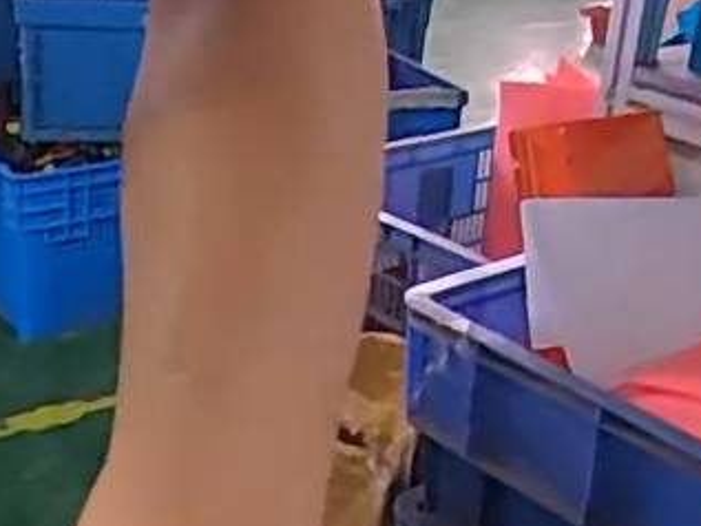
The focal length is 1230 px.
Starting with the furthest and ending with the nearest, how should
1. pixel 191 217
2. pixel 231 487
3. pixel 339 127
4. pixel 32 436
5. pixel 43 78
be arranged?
pixel 43 78 → pixel 32 436 → pixel 339 127 → pixel 191 217 → pixel 231 487

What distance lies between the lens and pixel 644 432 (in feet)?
2.688

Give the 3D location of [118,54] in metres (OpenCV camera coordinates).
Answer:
(-0.378, -0.341, 2.052)

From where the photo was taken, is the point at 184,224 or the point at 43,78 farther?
the point at 43,78

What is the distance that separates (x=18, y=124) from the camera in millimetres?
2090

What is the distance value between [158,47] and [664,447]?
0.564m

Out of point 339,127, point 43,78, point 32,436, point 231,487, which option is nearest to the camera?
point 231,487

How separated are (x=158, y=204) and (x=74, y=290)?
5.272ft

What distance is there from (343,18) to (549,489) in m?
0.656

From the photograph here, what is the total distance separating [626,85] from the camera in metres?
1.174

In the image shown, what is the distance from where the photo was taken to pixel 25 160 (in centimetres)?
207.3

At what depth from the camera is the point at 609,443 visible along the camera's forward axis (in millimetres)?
851

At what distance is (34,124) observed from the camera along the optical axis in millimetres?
2047

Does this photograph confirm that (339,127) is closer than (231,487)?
No

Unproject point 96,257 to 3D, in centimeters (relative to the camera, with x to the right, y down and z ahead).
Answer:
(-38.7, -0.8, 191.1)

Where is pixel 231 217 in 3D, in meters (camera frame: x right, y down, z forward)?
(-0.028, -0.011, 0.297)

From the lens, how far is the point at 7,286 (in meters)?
2.023

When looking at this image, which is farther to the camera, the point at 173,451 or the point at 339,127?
the point at 339,127

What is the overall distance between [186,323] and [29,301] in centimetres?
168.8

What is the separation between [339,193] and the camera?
31.5 centimetres

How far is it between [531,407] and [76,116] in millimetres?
1308

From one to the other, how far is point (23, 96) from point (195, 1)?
5.881 feet

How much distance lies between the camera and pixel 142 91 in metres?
0.352
